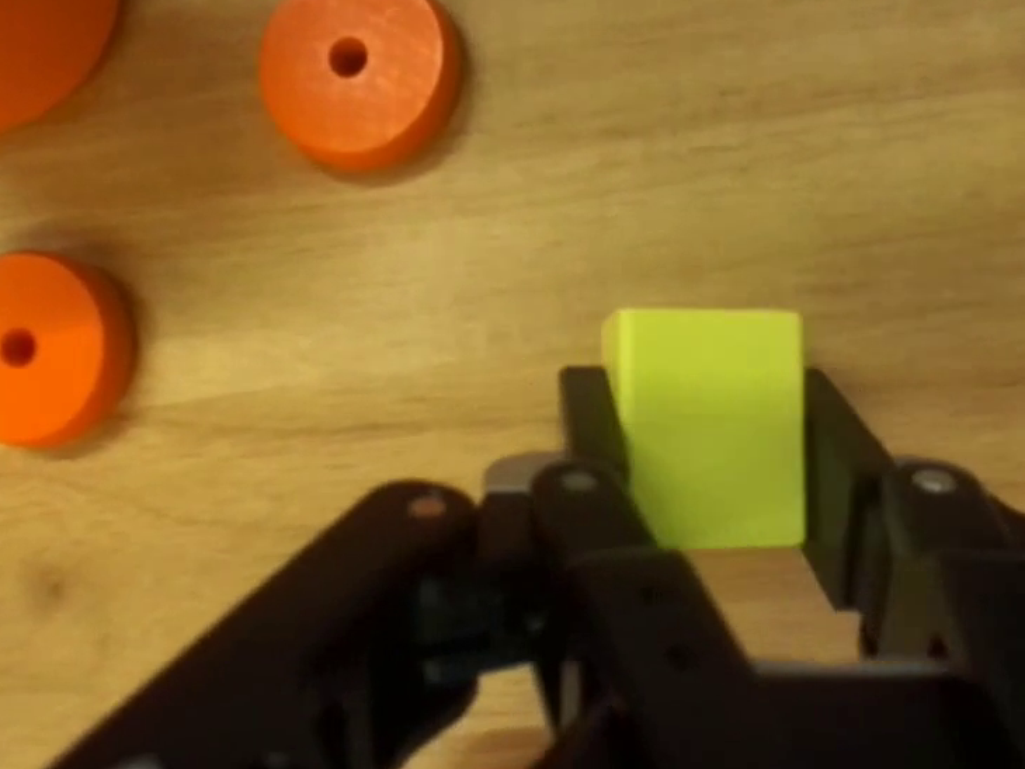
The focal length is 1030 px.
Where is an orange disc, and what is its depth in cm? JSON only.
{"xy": [360, 69], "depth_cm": 19.1}
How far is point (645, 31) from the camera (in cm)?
18.6
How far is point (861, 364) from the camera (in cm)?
17.6
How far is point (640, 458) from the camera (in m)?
0.150
